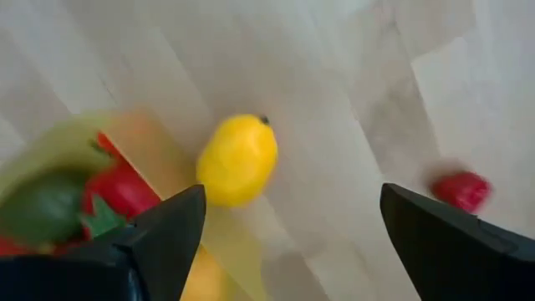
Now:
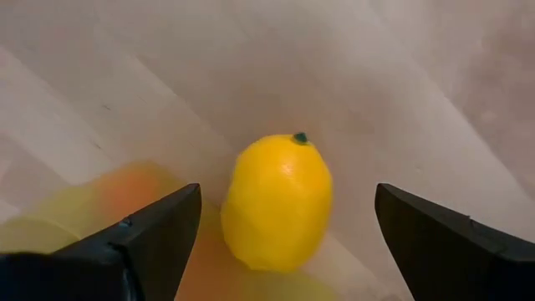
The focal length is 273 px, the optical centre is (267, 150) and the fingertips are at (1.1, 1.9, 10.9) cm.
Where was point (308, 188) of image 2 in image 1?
[263, 153]
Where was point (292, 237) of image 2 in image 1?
[246, 176]
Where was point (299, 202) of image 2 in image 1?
[256, 161]
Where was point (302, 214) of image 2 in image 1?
[255, 168]
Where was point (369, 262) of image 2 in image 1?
[287, 222]
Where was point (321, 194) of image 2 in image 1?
[270, 159]
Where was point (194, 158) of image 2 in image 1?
[181, 112]
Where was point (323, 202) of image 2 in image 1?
[270, 165]
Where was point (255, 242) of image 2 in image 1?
[220, 176]
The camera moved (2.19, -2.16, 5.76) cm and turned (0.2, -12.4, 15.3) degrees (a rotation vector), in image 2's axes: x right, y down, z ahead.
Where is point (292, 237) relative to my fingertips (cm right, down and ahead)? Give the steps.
Same point in image 1: (246, 176)
Lens distortion: small
Corrected for the turn = (246, 176) rotated by (-0.2, 12.4, -15.3) degrees = (313, 174)
Parallax in y = 174 − 237 = -63 px
Pixels from centre = 174 − 150 = 24 px
Depth = (focal length × move down − pixels from centre × move ahead) ÷ parallax = (273 × (-2.16) − 24 × 5.76) ÷ (-63) = (-589.68 − 138.24) ÷ (-63) = -727.92 ÷ (-63) = 11.6 cm
Right of the camera = (x − centre x) × depth ÷ focal length = (292 − 267) × 11.6 ÷ 273 = 1.1 cm
Down from the camera = (y − centre y) × depth ÷ focal length = (237 − 150) × 11.6 ÷ 273 = 3.7 cm
Offset = (right, down, depth) − fingertips = (1.1, 3.7, 11.6) − (1.1, 1.9, 10.9) = (0.0, 1.8, 0.7) cm
Between the fingers? no
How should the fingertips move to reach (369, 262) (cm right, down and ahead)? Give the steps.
Same point in image 1: (287, 222)
Lens distortion: small
Corrected for the turn = (287, 222) rotated by (-0.2, 12.4, -15.3) degrees = (367, 210)
Parallax in y = 210 − 262 = -52 px
Pixels from centre = 210 − 150 = 60 px
Depth = (focal length × move down − pixels from centre × move ahead) ÷ parallax = (273 × (-2.16) − 60 × 5.76) ÷ (-52) = (-589.68 − 345.6) ÷ (-52) = -935.28 ÷ (-52) = 18.0 cm
Right of the camera = (x − centre x) × depth ÷ focal length = (369 − 267) × 18.0 ÷ 273 = 6.7 cm
Down from the camera = (y − centre y) × depth ÷ focal length = (262 − 150) × 18.0 ÷ 273 = 7.4 cm
Offset = (right, down, depth) − fingertips = (6.7, 7.4, 18.0) − (1.1, 1.9, 10.9) = (5.6, 5.5, 7.1) cm
Between the fingers? no
